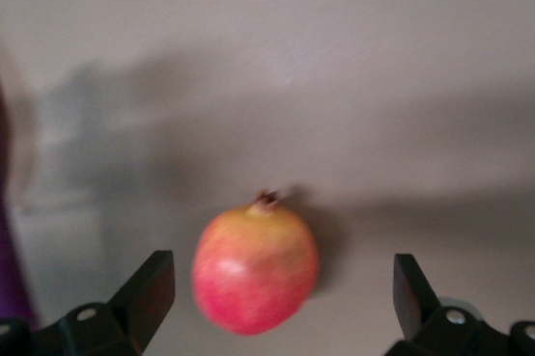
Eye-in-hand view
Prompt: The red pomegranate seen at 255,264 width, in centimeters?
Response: approximately 8.1 cm

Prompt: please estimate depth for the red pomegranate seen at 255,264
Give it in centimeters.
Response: approximately 20.4 cm

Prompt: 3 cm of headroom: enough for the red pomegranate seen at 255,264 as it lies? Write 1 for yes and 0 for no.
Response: 0

